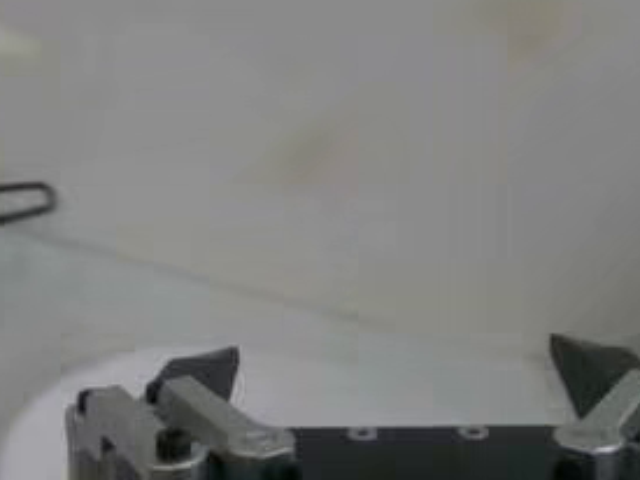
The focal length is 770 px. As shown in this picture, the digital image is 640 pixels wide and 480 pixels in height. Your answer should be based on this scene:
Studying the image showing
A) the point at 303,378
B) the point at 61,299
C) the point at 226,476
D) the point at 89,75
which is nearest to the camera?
the point at 226,476

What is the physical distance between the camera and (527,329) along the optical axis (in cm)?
75.6

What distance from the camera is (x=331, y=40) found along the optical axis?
2.254 feet

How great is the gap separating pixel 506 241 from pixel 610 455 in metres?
0.598

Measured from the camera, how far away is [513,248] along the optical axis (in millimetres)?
737

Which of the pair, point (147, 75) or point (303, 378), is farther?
point (147, 75)

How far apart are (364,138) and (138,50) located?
0.713 ft

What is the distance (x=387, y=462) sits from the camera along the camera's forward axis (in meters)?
0.158

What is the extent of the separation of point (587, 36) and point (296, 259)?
0.346 m

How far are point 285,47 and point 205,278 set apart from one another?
0.733 ft

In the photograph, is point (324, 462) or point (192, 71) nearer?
point (324, 462)

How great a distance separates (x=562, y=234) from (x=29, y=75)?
51.4 cm

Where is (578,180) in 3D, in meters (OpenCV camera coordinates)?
(0.250, -0.058, 0.727)

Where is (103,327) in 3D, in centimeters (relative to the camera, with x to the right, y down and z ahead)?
(-15.3, 6.1, 56.0)

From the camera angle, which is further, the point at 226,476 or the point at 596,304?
the point at 596,304

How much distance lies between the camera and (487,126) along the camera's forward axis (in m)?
0.712

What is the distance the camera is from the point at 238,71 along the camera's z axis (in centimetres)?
68.8

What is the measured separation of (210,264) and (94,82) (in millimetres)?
193

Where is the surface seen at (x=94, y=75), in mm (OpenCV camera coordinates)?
(-199, -146, 682)

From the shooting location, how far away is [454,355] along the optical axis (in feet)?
2.341

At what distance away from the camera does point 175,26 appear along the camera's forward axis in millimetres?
678

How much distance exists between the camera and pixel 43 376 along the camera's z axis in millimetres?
471

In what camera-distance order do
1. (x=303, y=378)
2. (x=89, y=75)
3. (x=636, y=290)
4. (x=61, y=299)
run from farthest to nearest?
(x=636, y=290)
(x=89, y=75)
(x=61, y=299)
(x=303, y=378)
